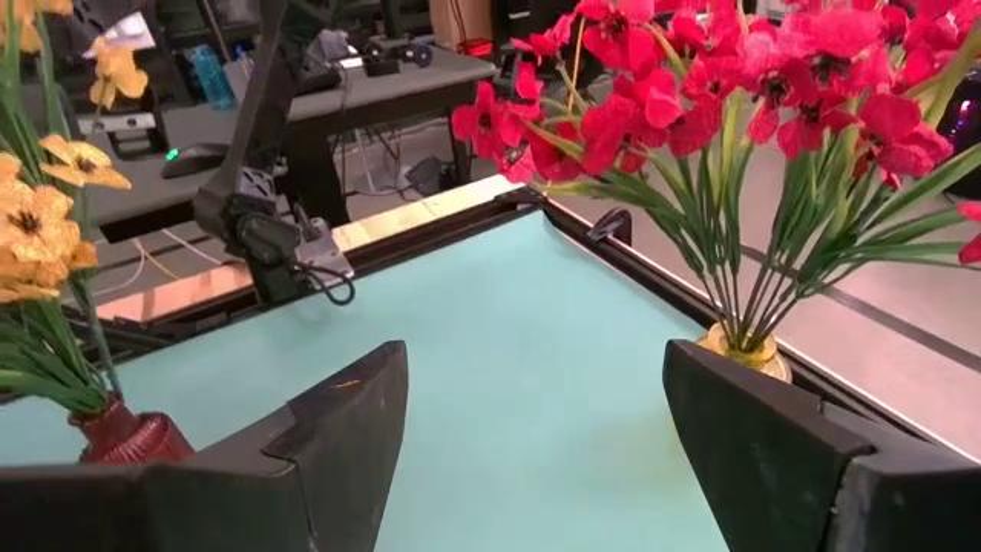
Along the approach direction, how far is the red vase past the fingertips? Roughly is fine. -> 0.18 m
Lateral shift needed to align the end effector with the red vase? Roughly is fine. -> 0.26 m to the left
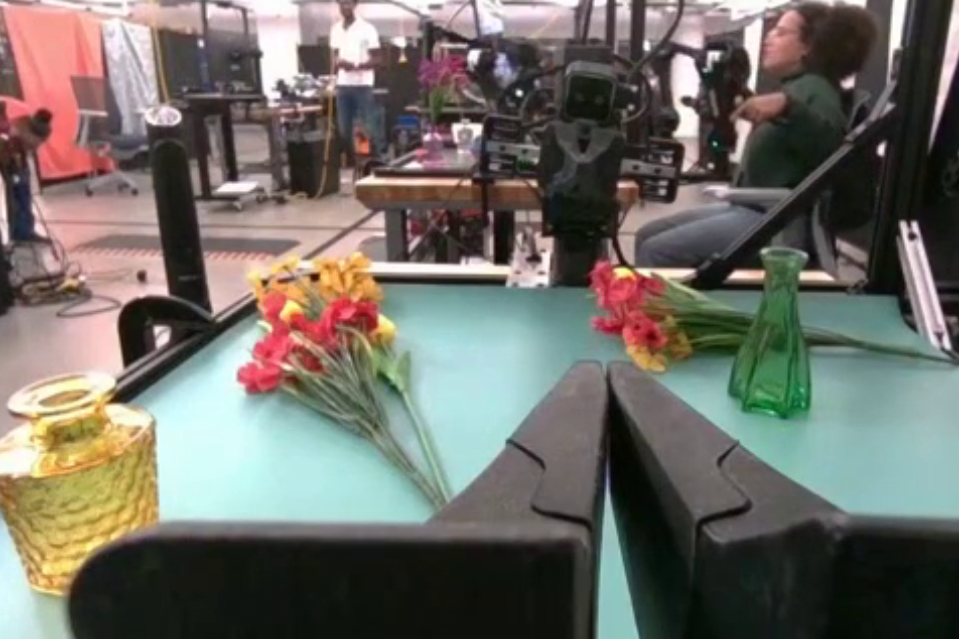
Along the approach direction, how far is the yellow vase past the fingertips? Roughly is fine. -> 0.17 m
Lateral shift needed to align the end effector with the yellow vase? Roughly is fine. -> 0.24 m to the left
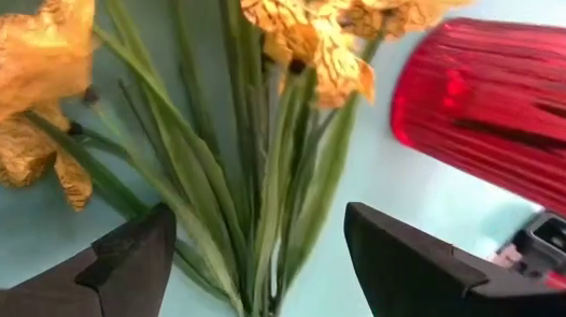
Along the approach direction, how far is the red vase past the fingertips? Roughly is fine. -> 0.03 m
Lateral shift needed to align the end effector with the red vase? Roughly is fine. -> 0.08 m to the right
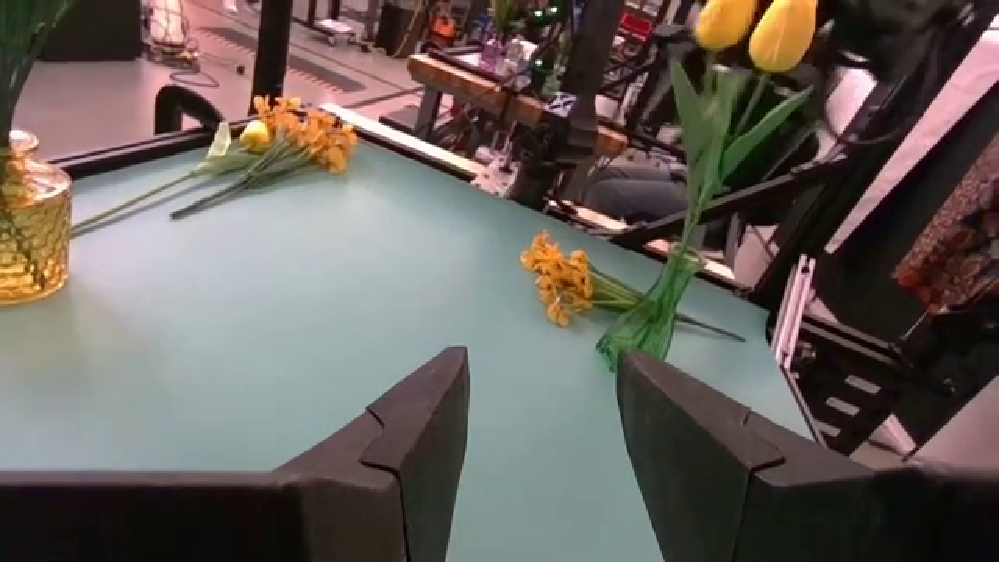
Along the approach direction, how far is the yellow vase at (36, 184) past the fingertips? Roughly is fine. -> 0.22 m
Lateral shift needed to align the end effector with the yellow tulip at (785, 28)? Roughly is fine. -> 0.18 m to the right
